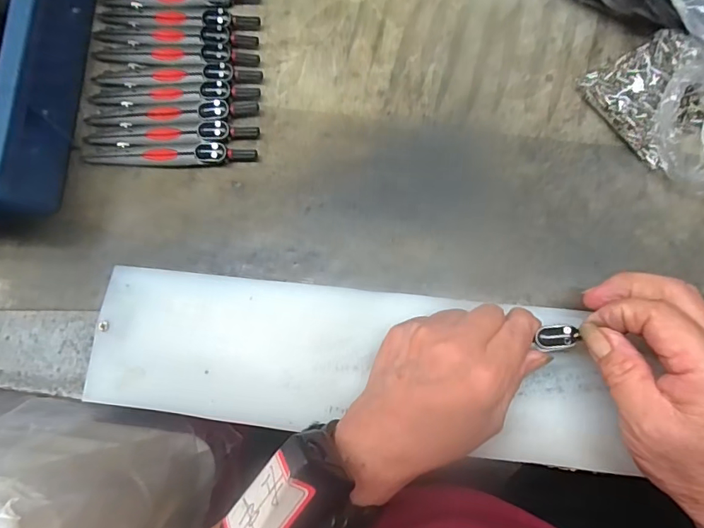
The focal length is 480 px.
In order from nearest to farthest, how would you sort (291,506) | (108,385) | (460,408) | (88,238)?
(291,506), (460,408), (108,385), (88,238)

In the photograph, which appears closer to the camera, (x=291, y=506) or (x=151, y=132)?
(x=291, y=506)

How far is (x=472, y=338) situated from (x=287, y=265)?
0.457 ft

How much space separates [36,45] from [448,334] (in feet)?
1.008

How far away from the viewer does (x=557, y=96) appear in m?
0.340

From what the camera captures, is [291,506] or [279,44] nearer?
[291,506]

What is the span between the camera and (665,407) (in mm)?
219

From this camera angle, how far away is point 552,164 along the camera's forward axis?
12.92 inches

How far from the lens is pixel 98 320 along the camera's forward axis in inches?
12.55

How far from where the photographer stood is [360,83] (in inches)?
14.08

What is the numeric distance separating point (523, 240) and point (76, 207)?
0.318 metres

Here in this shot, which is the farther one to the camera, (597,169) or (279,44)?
(279,44)

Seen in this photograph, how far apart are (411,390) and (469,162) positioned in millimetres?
169

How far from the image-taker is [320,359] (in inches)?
11.76

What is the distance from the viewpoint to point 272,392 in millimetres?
297

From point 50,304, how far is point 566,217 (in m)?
0.358

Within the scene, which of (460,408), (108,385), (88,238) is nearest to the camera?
(460,408)

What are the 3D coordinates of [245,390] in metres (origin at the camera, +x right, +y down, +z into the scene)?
(-0.069, 0.082, 0.299)

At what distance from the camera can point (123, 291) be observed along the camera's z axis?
1.056 feet

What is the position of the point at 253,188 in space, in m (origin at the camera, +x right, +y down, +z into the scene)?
(-0.070, -0.052, 0.344)

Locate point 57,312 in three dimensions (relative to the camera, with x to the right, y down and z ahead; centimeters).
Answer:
(-20.8, 3.5, 33.1)

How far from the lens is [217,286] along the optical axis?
1.028ft

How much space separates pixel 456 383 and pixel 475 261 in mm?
106
